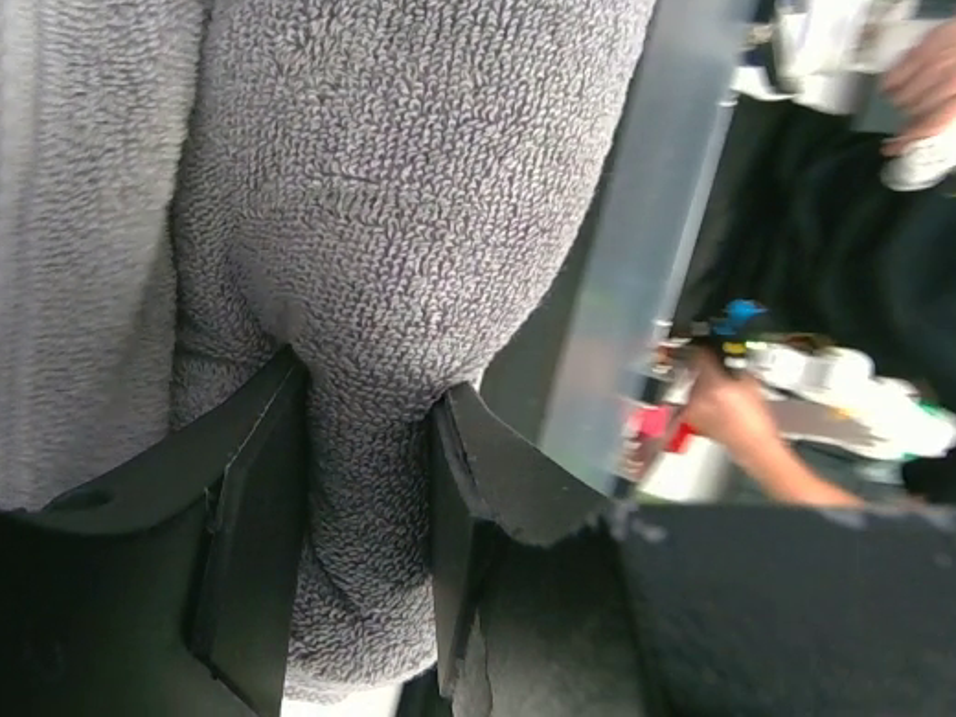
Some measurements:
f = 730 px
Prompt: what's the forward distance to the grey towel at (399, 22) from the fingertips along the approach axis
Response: ~0.7 inches

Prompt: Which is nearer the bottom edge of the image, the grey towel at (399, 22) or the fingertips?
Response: the fingertips

